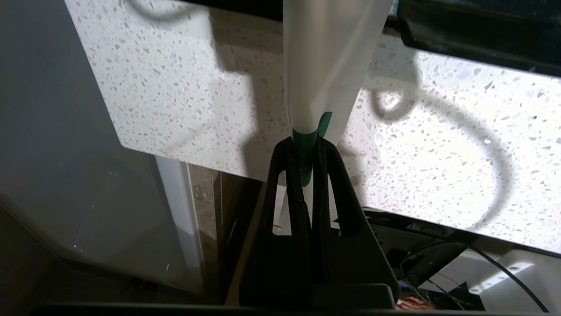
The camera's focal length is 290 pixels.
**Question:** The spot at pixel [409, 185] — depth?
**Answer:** Around 23.4 centimeters.

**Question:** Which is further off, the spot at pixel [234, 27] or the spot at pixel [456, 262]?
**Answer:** The spot at pixel [456, 262].

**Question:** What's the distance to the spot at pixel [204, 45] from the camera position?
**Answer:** Around 18.2 centimeters.

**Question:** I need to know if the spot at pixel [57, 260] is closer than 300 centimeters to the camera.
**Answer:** Yes.

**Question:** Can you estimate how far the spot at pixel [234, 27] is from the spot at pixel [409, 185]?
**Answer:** Around 17.9 centimeters.

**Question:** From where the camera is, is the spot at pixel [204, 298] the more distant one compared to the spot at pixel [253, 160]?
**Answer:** Yes.

